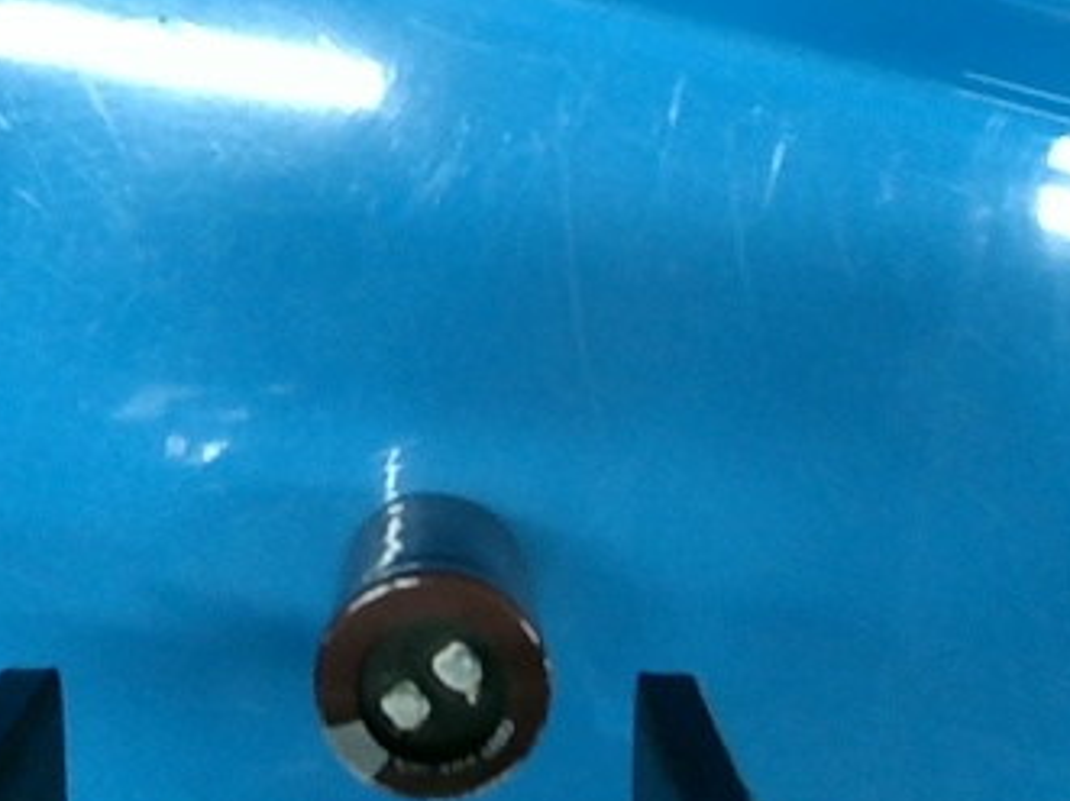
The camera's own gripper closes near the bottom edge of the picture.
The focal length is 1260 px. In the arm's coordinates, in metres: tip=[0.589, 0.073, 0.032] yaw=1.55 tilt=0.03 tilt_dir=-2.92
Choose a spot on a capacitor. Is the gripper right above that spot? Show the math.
Capacitor: pixel (431, 670)
Where the gripper would land: (345, 768)
Offset right in the picture: about 0.012 m
Offset up in the picture: about 0.016 m
Picture right, in the arm's axes = (cos(yaw), sin(yaw)) = (cos(1.55), sin(1.55)) = (0.021, 1.000)
Picture up, in the arm's axes = (-sin(yaw), cos(yaw)) = (-1.000, 0.021)
Move = offset right * picture right + offset up * picture up = 0.012 * (0.021, 1.000) + 0.016 * (-1.000, 0.021) = (-0.016, 0.012) m
Goal = tip + move = (0.589, 0.073) + (-0.016, 0.012) = (0.573, 0.085) m
Length of the move = sqrt((-0.016)^2 + 0.012^2) = 0.02000 m
Lined up (within 0.02 m)? 0.02000 >= 0.02, so no
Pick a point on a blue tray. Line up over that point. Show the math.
Blue tray: pixel (150, 111)
Where the gripper would land: (345, 768)
Offset right in the picture: about -0.031 m
Offset up in the picture: about 0.089 m
Picture right, in the arm's axes = (cos(yaw), sin(yaw)) = (cos(1.55), sin(1.55)) = (0.021, 1.000)
Picture up, in the arm's axes = (-sin(yaw), cos(yaw)) = (-1.000, 0.021)
Move = offset right * picture right + offset up * picture up = -0.031 * (0.021, 1.000) + 0.089 * (-1.000, 0.021) = (-0.090, -0.029) m
Goal = tip + move = (0.589, 0.073) + (-0.090, -0.029) = (0.499, 0.044) m
Length of the move = sqrt((-0.090)^2 + (-0.029)^2) = 0.095 m
Lined up before moving (within 0.02 m)? 0.095 >= 0.02, so no
